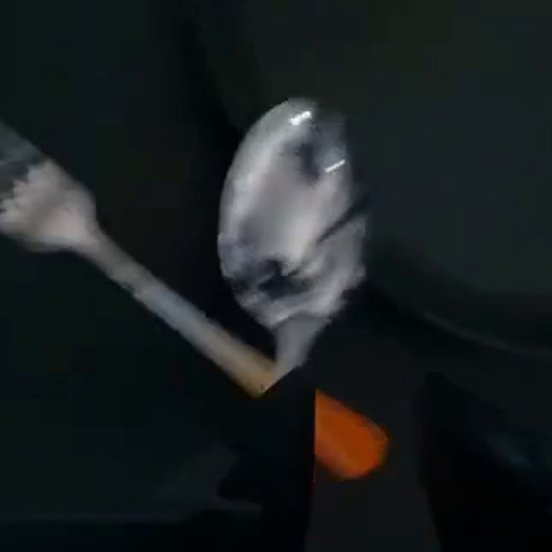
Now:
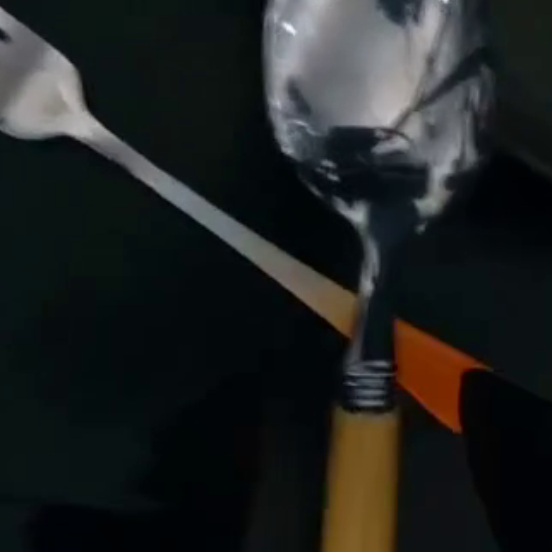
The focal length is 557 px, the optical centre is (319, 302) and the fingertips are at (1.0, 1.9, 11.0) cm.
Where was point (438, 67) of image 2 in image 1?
[334, 211]
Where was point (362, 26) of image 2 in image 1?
[288, 186]
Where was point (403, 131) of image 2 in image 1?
[311, 256]
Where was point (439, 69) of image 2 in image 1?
[335, 212]
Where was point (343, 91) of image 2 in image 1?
[275, 229]
